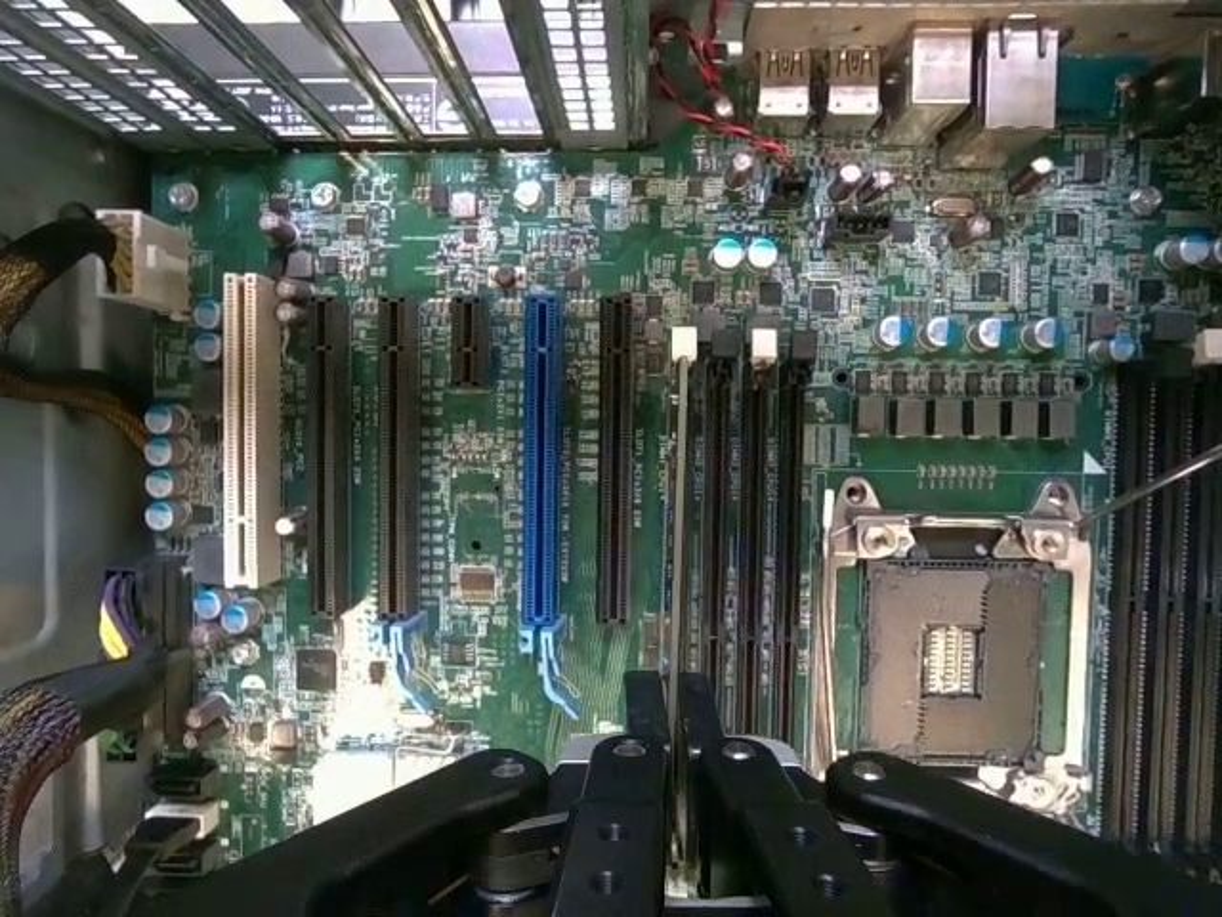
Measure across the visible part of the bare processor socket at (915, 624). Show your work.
Physical size ≈ 7.5 cm
Endpoints: (821, 622), (1087, 630)
Size in pixels = √((1087 − 821)² + (630 − 622)²) = 266 px
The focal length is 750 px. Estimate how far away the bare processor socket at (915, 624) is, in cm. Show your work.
Depth = focal length × physical size / size in pixels = 750 × 7.5 / 266 = 21.1 cm
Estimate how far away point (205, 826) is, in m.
0.22
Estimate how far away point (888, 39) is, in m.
0.18
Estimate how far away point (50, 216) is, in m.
0.19
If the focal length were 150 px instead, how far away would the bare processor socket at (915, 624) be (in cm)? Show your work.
Depth = focal length × physical size / size in pixels = 150 × 7.5 / 266 = 4.2 cm
